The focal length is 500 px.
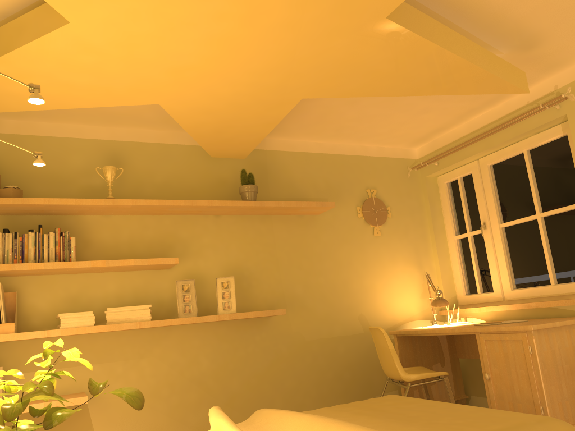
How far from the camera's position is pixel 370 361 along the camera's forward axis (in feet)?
13.5

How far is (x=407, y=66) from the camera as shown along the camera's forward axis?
2.67 metres

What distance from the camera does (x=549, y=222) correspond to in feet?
12.3

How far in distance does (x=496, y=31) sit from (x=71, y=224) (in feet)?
9.68

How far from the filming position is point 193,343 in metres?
3.55

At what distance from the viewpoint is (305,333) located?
3932 millimetres

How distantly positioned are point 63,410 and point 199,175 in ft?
10.5

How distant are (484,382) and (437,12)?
231 cm

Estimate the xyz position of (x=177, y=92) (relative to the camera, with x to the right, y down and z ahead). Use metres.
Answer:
(-0.59, -0.67, 2.70)

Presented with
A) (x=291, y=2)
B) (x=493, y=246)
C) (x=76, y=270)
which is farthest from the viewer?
(x=493, y=246)

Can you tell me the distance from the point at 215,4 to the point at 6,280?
2260 mm

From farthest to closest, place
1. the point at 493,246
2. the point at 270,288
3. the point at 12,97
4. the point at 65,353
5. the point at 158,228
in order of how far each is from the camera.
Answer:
the point at 493,246
the point at 270,288
the point at 158,228
the point at 12,97
the point at 65,353

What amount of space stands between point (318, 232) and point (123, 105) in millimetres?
1992

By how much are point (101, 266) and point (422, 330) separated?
7.70 ft

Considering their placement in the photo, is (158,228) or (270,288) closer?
(158,228)

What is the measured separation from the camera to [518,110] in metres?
3.83

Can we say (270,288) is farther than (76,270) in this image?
Yes

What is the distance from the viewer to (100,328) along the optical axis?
304cm

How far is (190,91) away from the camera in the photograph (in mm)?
2698

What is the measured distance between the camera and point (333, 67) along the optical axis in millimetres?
2594

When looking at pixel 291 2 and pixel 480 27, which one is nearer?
pixel 291 2

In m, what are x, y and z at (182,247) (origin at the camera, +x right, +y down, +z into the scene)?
(-0.78, 0.23, 3.67)

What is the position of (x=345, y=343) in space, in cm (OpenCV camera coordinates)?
(47, 105, 406)
